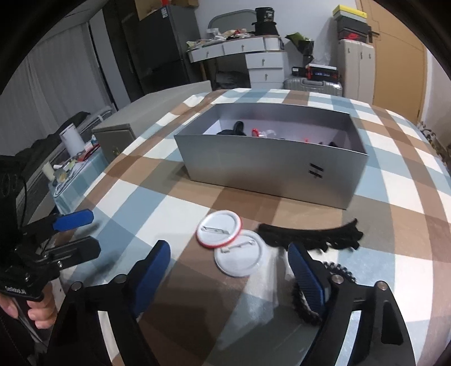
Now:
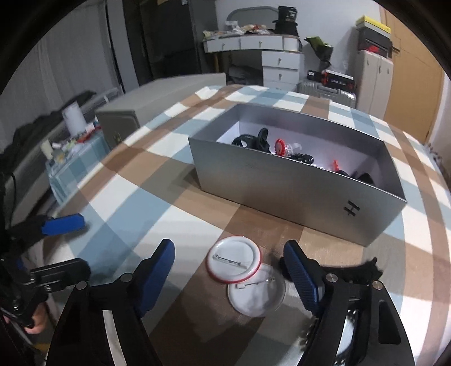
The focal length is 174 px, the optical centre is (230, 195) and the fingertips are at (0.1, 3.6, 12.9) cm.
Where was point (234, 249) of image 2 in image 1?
[218, 219]
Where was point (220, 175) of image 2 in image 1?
[204, 163]
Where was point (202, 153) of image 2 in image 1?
[188, 147]
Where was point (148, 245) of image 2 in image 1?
[148, 229]
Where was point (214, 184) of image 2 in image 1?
[201, 173]
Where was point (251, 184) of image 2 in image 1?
[231, 167]
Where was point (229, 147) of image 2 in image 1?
[208, 137]
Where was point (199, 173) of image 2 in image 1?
[187, 165]
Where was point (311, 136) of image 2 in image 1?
[284, 122]
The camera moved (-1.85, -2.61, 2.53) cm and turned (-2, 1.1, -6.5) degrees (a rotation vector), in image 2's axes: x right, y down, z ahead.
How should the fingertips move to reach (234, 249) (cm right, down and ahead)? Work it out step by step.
Same point in image 1: (218, 219)
Lens distortion: small
Without the rotation = (218, 219) rotated by (2, -1.1, 6.5) degrees = (212, 211)
Disparity in y = 211 - 249 = -38 px
Pixels from centre = 211 - 195 = 16 px
Depth = (focal length * move down - pixels from centre * move ahead) / disparity = (174 * (-2.61) - 16 * 2.53) / (-38) = (-454.14 - 40.48) / (-38) = -494.62 / (-38) = 13.0 cm
Right of the camera = (x - centre x) * depth / focal length = (234 - 230) * 13.0 / 174 = 0.3 cm
Down from the camera = (y - centre y) * depth / focal length = (249 - 195) * 13.0 / 174 = 4.0 cm
Offset = (right, down, depth) - fingertips = (0.3, 4.0, 13.0) - (0.1, 3.6, 12.9) = (0.2, 0.4, 0.1) cm
Would closing now pinch that exact spot? yes
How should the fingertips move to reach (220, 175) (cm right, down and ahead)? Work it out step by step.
Same point in image 1: (204, 163)
Lens distortion: too large to triangulate
Depth ≈ 15.1 cm
Right of the camera = (x - centre x) * depth / focal length = (220 - 230) * 15.1 / 174 = -0.9 cm
Down from the camera = (y - centre y) * depth / focal length = (175 - 195) * 15.1 / 174 = -1.7 cm
Offset = (right, down, depth) - fingertips = (-0.9, -1.7, 15.1) - (0.1, 3.6, 12.9) = (-1.0, -5.3, 2.2) cm
Would closing now pinch that exact spot? no
